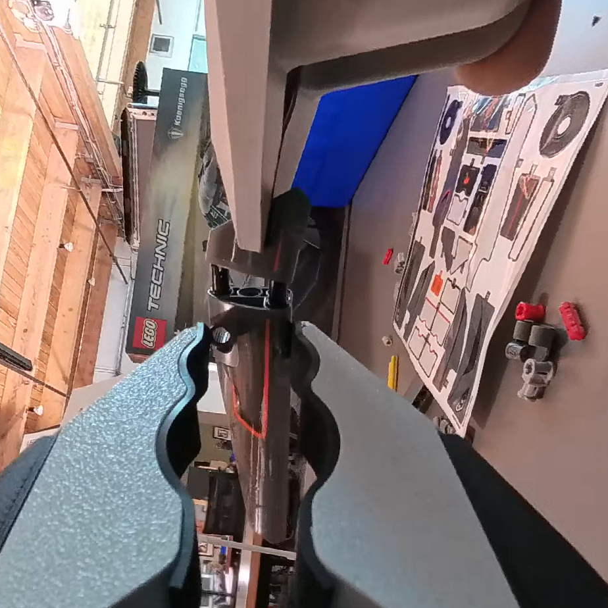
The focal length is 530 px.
<question>How far does the dark lego panel at (256, 408) lie from the point of view of this shot (mm)? Leave out the unit.</question>
<answer>140</answer>
<question>How far away does the spot at pixel (541, 441) sit from the point where this was shot (mm)? Leave out the unit.</question>
<answer>201</answer>
<question>In this picture, how far from the camera is the spot at pixel (476, 243) (mm)? Leave out the unit.</question>
<answer>273</answer>
<question>The spot at pixel (161, 229) — depth (mm)? Leave out the unit.</question>
<answer>693</answer>
<question>Is the spot at pixel (331, 216) less than 330 millimetres from the camera?</question>
<answer>nope</answer>
